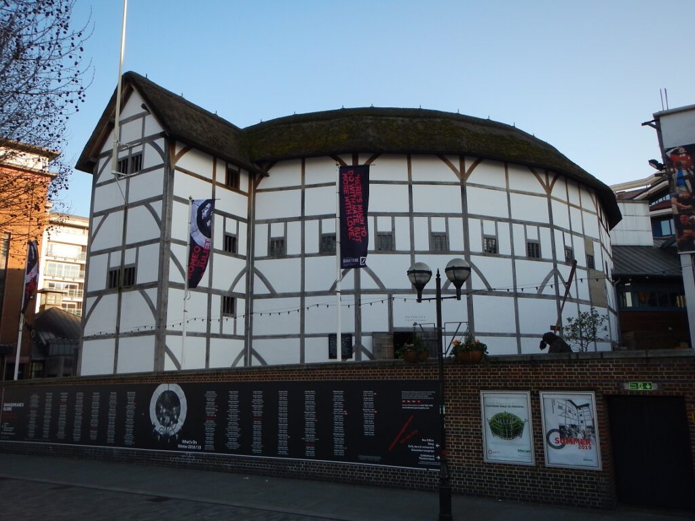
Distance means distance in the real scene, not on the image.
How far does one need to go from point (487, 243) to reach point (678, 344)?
51.7 feet

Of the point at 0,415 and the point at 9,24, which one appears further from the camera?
the point at 0,415

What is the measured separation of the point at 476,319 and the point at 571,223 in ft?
25.9

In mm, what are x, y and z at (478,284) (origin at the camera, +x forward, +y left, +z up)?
(24375, -5477, -1010)

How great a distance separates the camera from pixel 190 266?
836 inches

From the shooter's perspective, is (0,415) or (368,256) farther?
(368,256)

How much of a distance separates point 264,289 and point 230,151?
6.28 m

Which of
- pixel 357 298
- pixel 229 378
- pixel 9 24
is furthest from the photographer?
pixel 357 298

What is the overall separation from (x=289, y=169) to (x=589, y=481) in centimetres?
1927

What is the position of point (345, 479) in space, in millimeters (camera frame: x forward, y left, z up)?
(12891, 53, -4852)

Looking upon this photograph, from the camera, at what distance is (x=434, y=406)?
1201 cm

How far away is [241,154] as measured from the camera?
26812 mm

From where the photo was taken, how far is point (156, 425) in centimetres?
1606

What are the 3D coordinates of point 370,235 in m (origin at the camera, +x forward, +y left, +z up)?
(24.84, -0.97, 1.09)

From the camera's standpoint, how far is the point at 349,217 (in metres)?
17.4

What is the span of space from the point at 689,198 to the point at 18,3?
15.7 metres

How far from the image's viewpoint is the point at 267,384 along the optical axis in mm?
14336

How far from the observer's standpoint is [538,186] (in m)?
26.8

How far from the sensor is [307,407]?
13.6 meters

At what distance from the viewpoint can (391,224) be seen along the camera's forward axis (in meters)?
24.9

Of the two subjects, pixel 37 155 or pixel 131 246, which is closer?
pixel 37 155

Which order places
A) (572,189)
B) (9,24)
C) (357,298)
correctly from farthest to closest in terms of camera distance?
(572,189)
(357,298)
(9,24)

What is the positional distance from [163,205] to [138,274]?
290 centimetres
